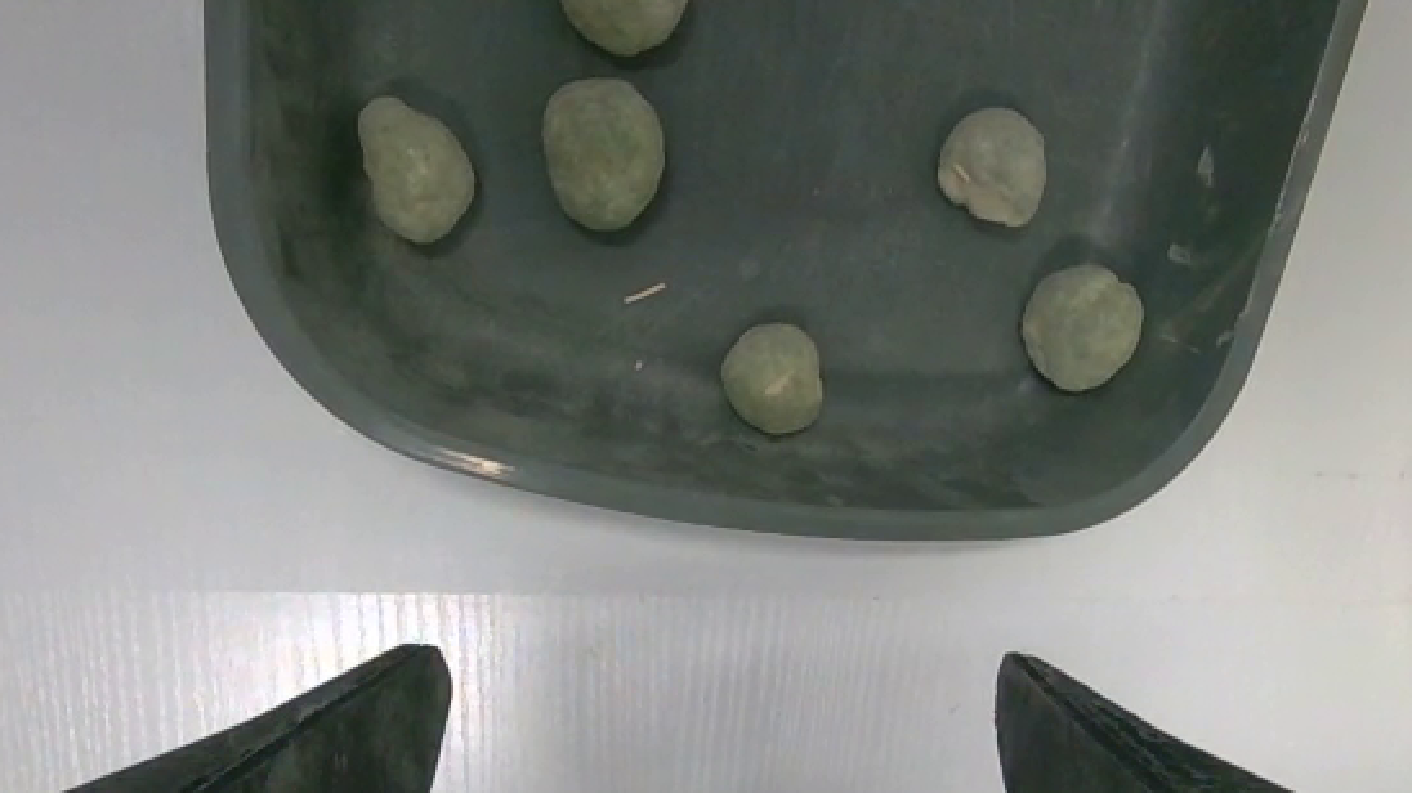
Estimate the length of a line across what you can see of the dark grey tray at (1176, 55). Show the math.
True size: about 25.6 cm
Edge pixels: (220, 231), (1292, 231)
Size in the image = 1292 - 220 = 1072 px
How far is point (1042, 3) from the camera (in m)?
0.287
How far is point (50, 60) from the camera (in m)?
0.244
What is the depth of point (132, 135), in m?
0.252
